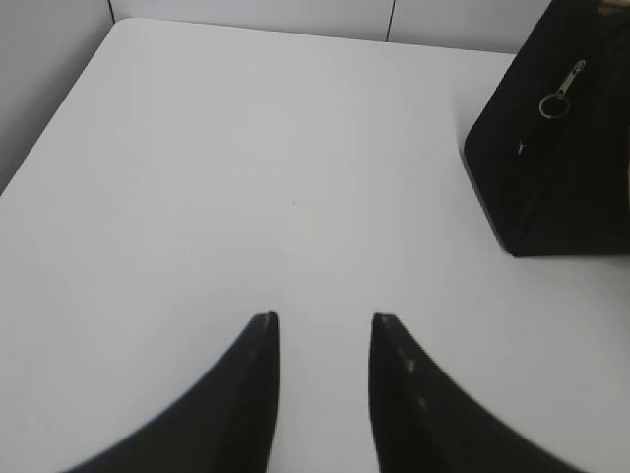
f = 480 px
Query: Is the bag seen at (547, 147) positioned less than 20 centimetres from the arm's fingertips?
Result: no
